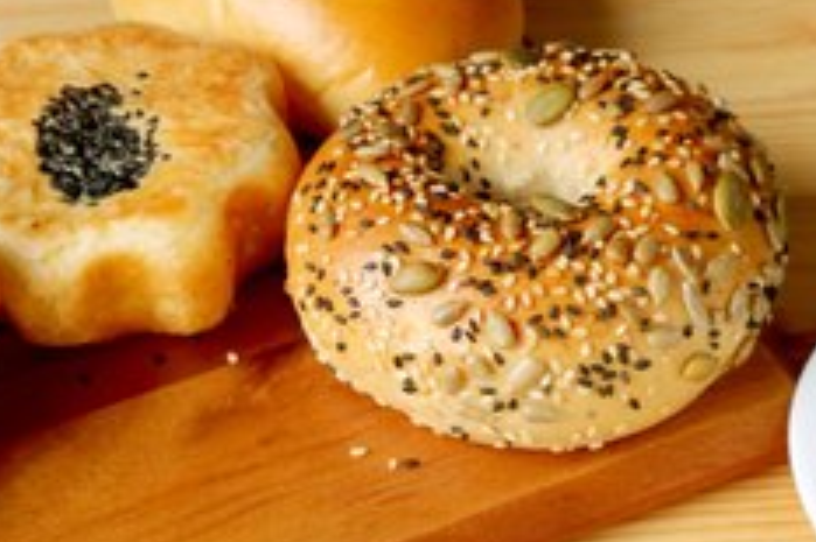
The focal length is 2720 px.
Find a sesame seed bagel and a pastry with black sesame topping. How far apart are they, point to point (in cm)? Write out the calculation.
Sesame seed bagel: pixel (537, 246), depth ≈ 56.8 cm
Pastry with black sesame topping: pixel (110, 176), depth ≈ 60.3 cm
Gap in the image plane ≈ 9.6 cm
Depth gap = 60.3 - 56.8 = 3.5 cm
Distance = √(gap in the image plane² + depth gap²) = √(9.6² + 3.5²) = 10.2 cm
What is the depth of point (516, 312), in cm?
56.5
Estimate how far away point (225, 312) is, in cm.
61.6
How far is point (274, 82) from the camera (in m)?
0.621
